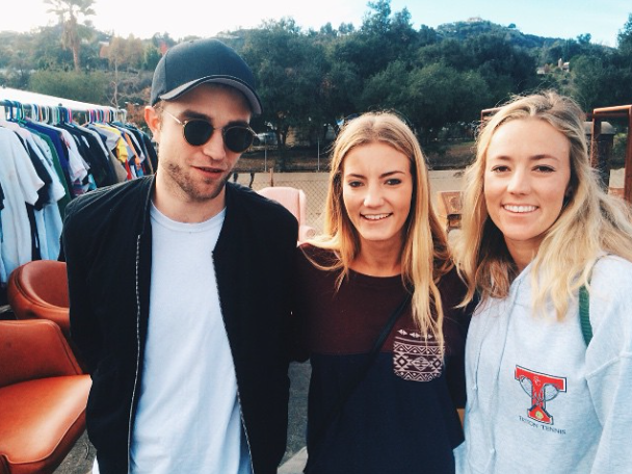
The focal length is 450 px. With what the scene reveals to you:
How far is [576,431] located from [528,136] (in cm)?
99

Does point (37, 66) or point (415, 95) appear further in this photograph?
point (37, 66)

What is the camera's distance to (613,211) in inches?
64.8

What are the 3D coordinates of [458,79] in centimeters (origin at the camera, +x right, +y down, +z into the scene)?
(696, -767, 2204)

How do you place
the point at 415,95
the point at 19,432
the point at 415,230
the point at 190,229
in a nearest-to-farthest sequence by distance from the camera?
the point at 190,229, the point at 415,230, the point at 19,432, the point at 415,95

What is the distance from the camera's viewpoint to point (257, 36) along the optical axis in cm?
2141

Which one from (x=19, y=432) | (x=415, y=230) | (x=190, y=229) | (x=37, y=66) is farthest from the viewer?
(x=37, y=66)

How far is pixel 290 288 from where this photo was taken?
1.88 m

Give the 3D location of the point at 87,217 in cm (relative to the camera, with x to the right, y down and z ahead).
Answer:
(-82, -7, 163)

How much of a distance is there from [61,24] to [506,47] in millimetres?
39144

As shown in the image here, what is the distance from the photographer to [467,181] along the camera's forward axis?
203cm

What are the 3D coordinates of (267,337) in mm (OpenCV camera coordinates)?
(-177, 367, 1656)

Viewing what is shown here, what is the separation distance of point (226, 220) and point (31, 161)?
11.8 ft

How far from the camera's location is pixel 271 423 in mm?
1687

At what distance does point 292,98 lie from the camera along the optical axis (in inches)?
815

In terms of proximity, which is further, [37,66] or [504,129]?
[37,66]

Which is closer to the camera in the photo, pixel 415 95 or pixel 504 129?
pixel 504 129

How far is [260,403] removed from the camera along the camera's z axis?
160 centimetres

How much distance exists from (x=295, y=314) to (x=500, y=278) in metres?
0.82

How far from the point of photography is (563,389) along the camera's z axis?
1.35 metres

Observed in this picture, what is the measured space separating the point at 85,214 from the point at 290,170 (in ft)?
61.5

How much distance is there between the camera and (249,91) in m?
1.61

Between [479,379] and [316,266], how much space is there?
0.75m
